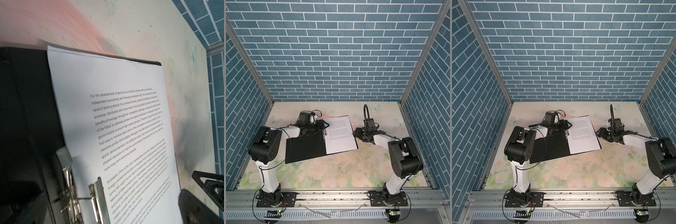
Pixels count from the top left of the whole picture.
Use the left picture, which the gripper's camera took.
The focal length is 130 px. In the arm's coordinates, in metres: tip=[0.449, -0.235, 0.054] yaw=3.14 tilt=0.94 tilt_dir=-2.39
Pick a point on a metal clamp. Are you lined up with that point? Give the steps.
Metal clamp: pixel (97, 201)
Where the gripper would land if lowered straight down: (80, 181)
Error right in the image ≈ 0.020 m
Error up in the image ≈ -0.022 m
Image right, in the arm's axes = (cos(yaw), sin(yaw)) = (cos(3.14), sin(3.14)) = (-1.000, 0.002)
Image up, in the arm's axes = (-sin(yaw), cos(yaw)) = (-0.002, -1.000)
Move = error right · image right + error up · image up = 0.020 · (-1.000, 0.002) + (-0.022) · (-0.002, -1.000) = (-0.020, 0.022) m
Goal = tip + move = (0.449, -0.235) + (-0.020, 0.022) = (0.429, -0.213) m
Length of the move = √((-0.020)² + 0.022²) = 0.030 m
Lined up (within 0.02 m)? 0.030 ≥ 0.02, so no
